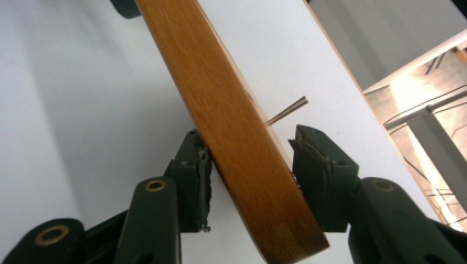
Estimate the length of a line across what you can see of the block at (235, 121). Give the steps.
Actual size ≈ 2.1 cm
Edge pixels: (202, 139), (257, 111)
Apparent size = √((257 − 202)² + (139 − 111)²) = 62 px
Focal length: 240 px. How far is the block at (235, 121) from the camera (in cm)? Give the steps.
Depth = focal length × actual size ÷ apparent size = 240 × 2.1 ÷ 62 = 8.1 cm
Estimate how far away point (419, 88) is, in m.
2.71
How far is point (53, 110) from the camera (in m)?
0.16
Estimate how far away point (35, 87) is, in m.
0.16
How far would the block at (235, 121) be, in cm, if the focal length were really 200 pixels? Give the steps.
Depth = focal length × actual size ÷ apparent size = 200 × 2.1 ÷ 62 = 6.8 cm
